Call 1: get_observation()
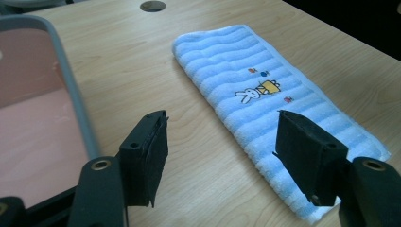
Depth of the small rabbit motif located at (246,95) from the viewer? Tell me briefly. Close to 9.2 inches.
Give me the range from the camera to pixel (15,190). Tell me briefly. Looks like 6.8 inches.
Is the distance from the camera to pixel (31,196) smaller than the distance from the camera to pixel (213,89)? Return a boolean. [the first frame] True
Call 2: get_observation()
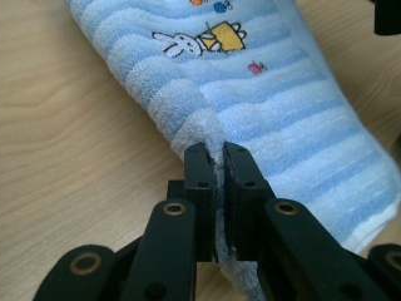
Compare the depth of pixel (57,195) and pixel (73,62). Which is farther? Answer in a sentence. That's pixel (73,62).
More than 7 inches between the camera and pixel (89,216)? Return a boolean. False
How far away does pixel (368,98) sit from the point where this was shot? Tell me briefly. 8.4 inches from the camera.
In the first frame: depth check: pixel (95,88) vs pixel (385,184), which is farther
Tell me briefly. pixel (95,88)
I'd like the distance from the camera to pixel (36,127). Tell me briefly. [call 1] Close to 8.4 inches.
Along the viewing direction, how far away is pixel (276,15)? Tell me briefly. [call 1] Somewhere near 15.3 inches.
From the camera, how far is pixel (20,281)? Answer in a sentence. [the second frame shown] It's roughly 4.1 inches from the lens.
